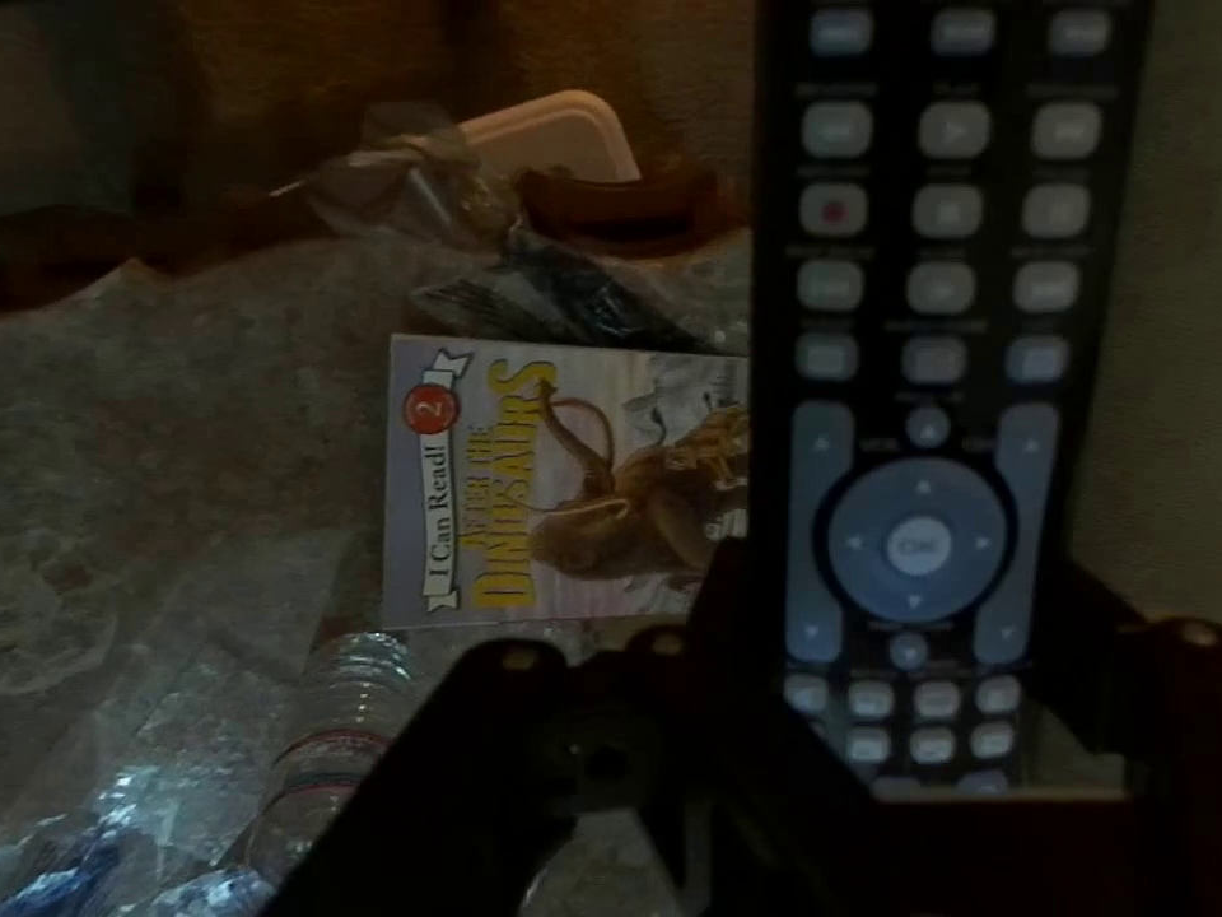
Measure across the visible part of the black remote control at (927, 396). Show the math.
Actual span: about 4.7 cm
Opposite edges: (752, 392), (1087, 400)
Span in pixels = sqrt((1087 - 752)^2 + (400 - 392)^2) = 335 px
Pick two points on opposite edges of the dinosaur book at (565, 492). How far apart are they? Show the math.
Actual span: about 15.4 cm
Opposite edges: (561, 618), (571, 347)
Span in pixels = sqrt((571 - 561)^2 + (618 - 347)^2) = 271 px
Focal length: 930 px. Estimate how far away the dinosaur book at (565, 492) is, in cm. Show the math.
Distance = focal length * actual span / span in pixels = 930 * 15.4 / 271 = 52.8 cm
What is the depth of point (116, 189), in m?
0.924
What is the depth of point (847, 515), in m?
0.135
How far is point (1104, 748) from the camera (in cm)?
13.7
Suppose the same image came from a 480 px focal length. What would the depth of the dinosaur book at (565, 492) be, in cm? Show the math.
Distance = focal length * actual span / span in pixels = 480 * 15.4 / 271 = 27.3 cm
